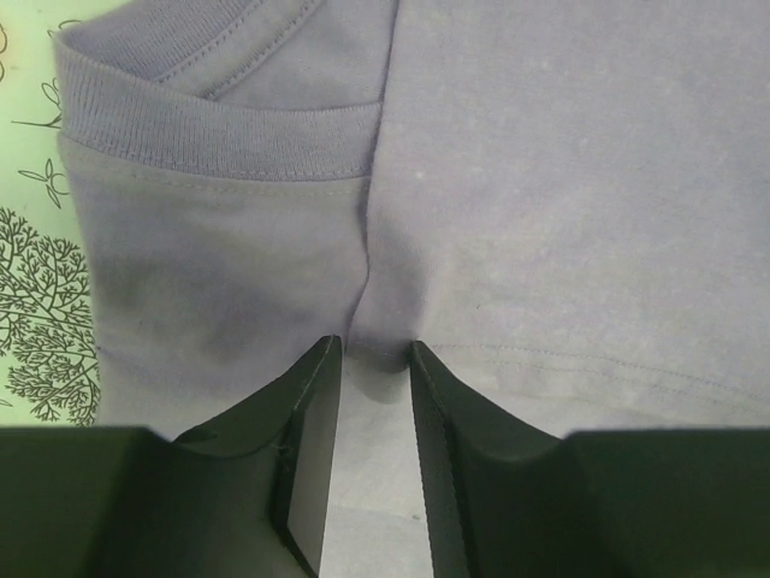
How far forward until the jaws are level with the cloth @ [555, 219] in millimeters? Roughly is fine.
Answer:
37
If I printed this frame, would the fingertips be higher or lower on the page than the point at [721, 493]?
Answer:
higher
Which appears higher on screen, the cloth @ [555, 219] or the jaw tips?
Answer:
the cloth @ [555, 219]
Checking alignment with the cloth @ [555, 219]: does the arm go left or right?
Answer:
right
